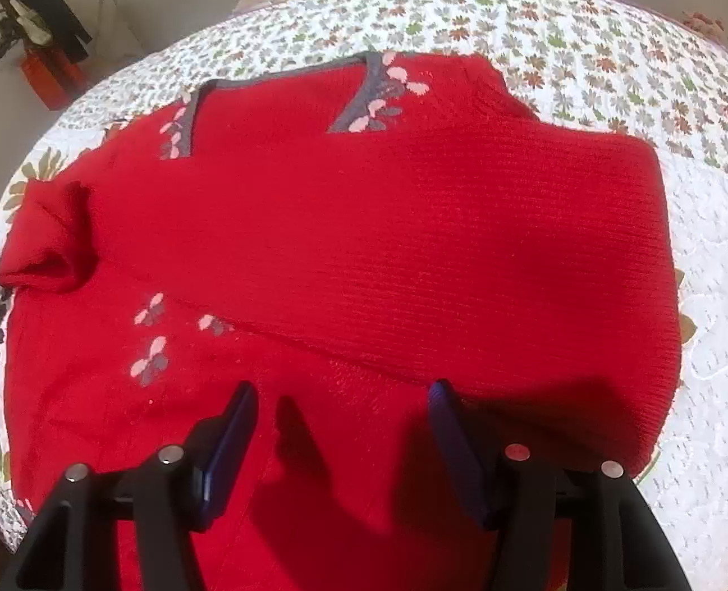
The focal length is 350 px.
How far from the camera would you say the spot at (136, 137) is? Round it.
About 0.25 m.

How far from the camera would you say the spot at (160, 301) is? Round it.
About 0.18 m.

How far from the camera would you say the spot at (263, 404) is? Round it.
About 0.14 m.

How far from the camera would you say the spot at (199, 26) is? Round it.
About 1.55 m.

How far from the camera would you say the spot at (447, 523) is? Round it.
About 0.11 m.

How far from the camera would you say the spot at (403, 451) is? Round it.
About 0.12 m.

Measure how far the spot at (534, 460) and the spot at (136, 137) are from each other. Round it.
About 0.37 m.

